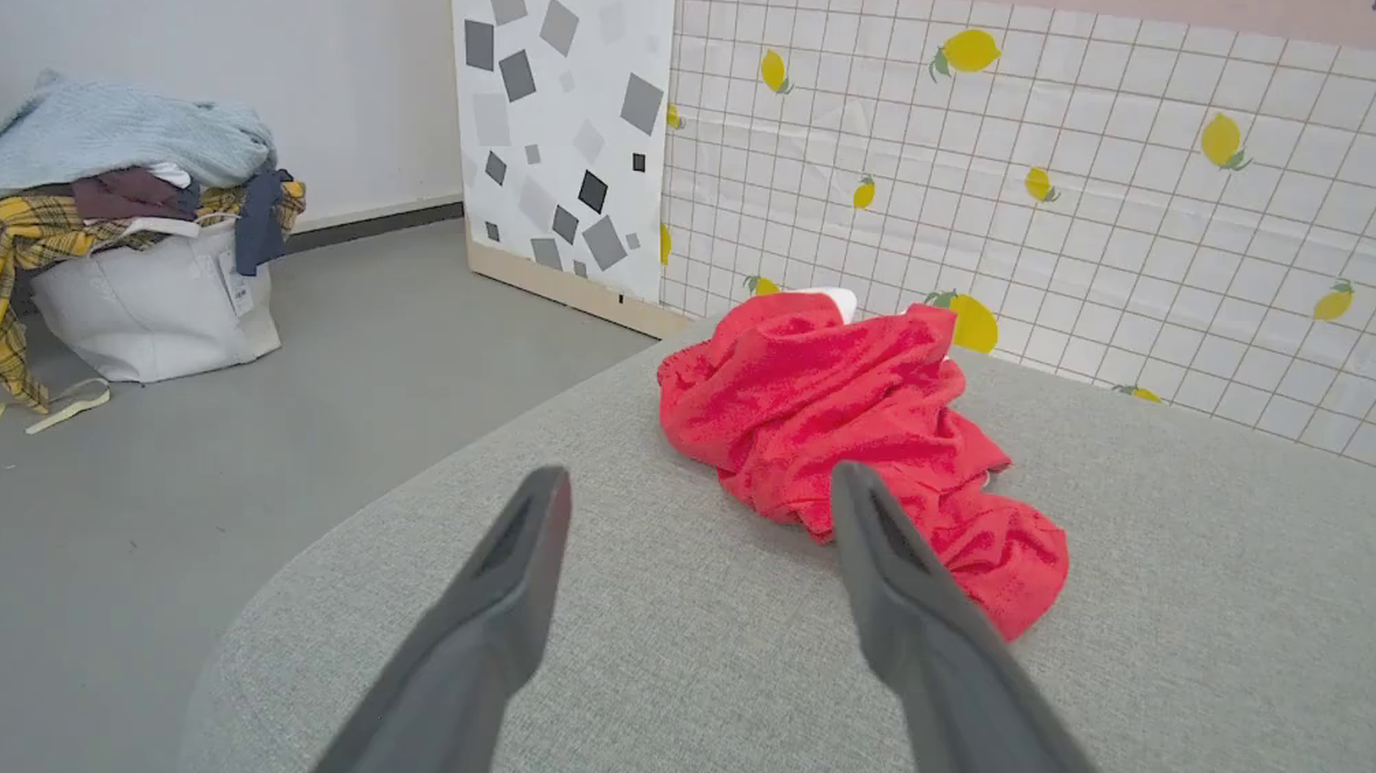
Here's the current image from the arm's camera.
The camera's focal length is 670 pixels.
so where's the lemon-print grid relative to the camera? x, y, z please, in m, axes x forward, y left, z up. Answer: (0.827, -0.603, 0.196)
